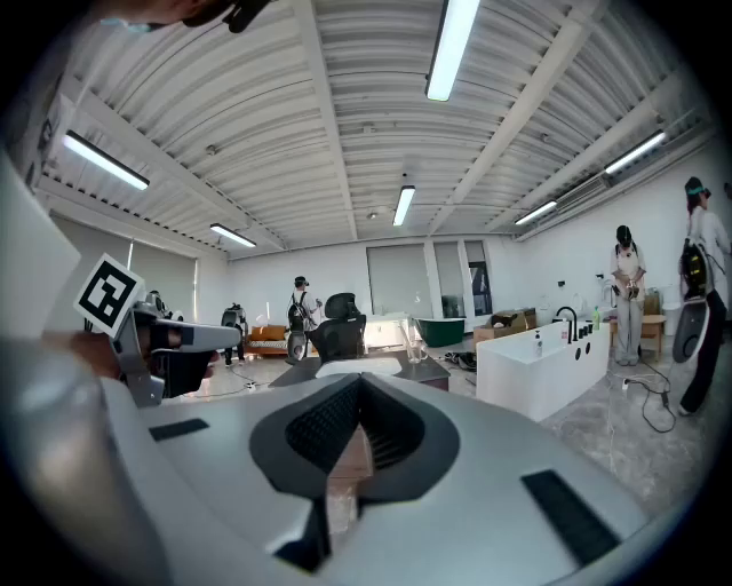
Give the 3D distance separating pixel 252,172 and pixel 352,206. Answer in meters. A rough figure will do.
=> 1.8
Give the 3D distance separating pixel 458,151 and pixel 337,202. Answer in meters. A rough figure will do.
=> 2.0
Give the 3D distance separating pixel 445,197 and pixel 281,309. Answer in meters. A rough figure will do.
=> 4.5
distance camera pixel 352,206
Answer in meters. A rough figure will do.
=> 3.0
Work out how far pixel 337,202 is from the camera's viewpoint. Answer in meters. A rough figure will do.
=> 2.8
Which sits in front relative to the camera, pixel 458,151 or pixel 508,199?
=> pixel 458,151
